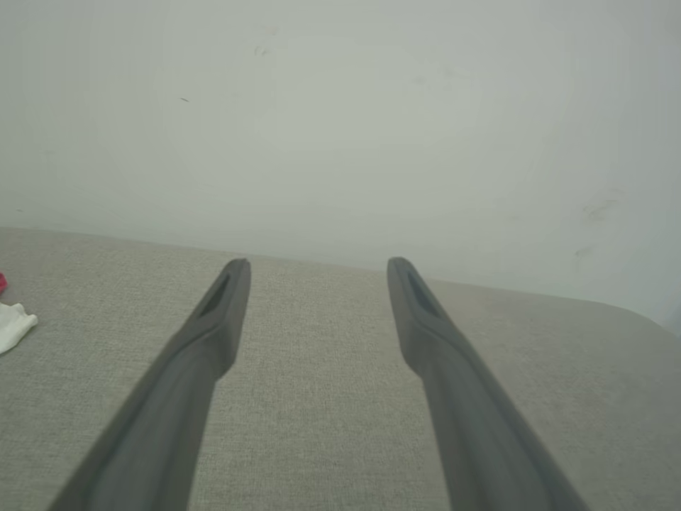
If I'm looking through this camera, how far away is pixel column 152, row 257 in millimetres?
roughly 403 mm
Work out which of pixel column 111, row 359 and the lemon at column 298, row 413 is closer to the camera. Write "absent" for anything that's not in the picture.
absent
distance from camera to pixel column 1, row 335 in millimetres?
roughly 246 mm
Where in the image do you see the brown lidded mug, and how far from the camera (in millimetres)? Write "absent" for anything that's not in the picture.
absent
